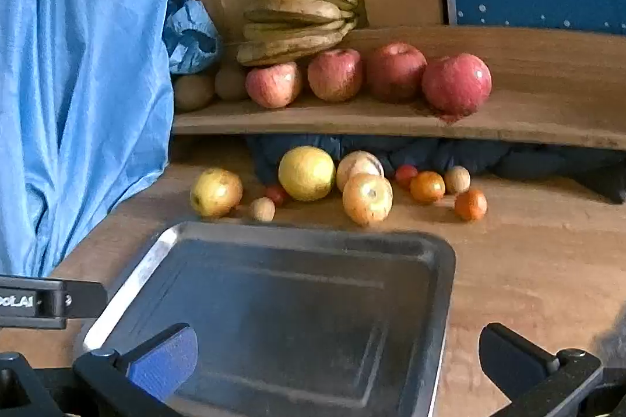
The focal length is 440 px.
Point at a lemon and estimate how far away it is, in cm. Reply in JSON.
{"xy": [305, 171], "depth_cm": 42.8}
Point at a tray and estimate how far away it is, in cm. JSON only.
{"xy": [321, 329], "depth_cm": 32.1}
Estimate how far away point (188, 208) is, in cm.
48.8
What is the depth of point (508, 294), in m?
0.312
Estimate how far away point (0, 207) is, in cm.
37.5
